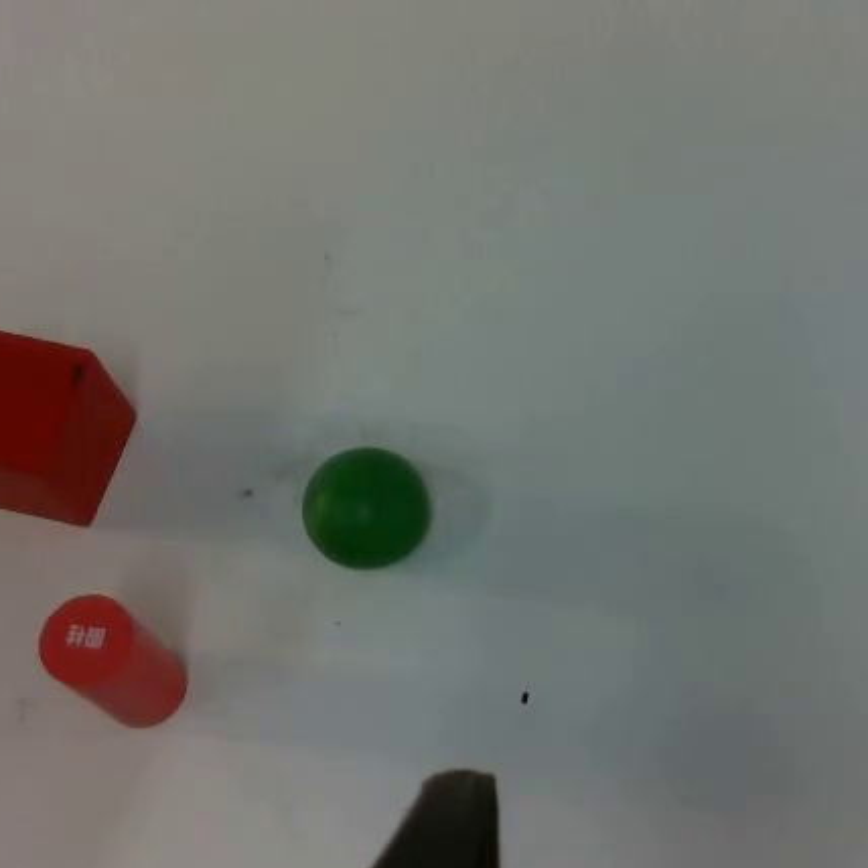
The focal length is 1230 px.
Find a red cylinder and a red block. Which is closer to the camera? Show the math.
Red cylinder: pixel (94, 647), depth ~ 37.7 cm
Red block: pixel (27, 420), depth ~ 42.1 cm
Compare the depths: 37.7 < 42.1
Closer to the camera: red cylinder
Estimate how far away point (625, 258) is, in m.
0.504
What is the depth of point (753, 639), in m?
0.438
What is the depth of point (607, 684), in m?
0.432
